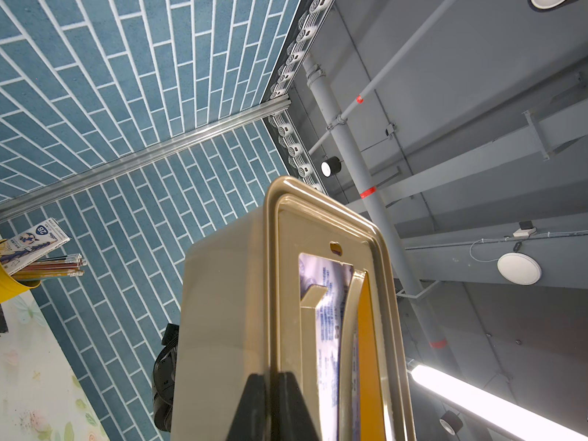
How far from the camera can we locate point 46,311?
0.600m

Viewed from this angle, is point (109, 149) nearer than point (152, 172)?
Yes

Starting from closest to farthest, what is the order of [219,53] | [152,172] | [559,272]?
1. [219,53]
2. [152,172]
3. [559,272]

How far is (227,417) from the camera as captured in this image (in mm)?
92

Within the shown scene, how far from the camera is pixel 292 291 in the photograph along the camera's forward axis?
0.113 m

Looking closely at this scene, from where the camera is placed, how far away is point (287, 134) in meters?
0.933

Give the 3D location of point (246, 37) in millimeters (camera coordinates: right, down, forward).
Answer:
(-113, -394, 587)

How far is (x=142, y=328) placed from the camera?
26.68 inches

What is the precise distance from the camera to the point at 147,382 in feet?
2.164

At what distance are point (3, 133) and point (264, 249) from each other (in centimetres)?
66.4

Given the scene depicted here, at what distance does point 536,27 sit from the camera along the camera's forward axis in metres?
1.604

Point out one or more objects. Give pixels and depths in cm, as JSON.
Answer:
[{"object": "tissue paper", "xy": [327, 306], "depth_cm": 14.5}]

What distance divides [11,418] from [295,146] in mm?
953

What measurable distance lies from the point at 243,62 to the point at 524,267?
2.177m

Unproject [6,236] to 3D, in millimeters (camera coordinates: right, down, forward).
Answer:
(-769, 36, 589)

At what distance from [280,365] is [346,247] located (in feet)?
0.291

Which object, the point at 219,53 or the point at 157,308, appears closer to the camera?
the point at 219,53

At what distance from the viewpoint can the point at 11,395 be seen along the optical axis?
393mm
